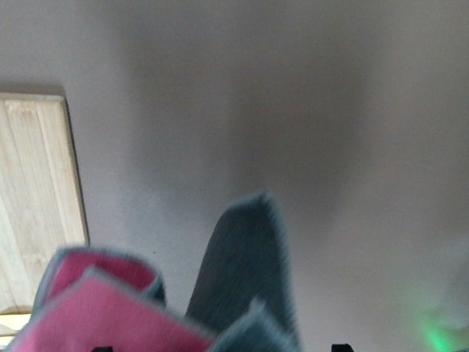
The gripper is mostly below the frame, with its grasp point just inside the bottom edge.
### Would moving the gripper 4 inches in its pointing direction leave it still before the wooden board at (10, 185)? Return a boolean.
true

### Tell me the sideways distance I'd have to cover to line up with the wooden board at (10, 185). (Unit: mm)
196 millimeters left

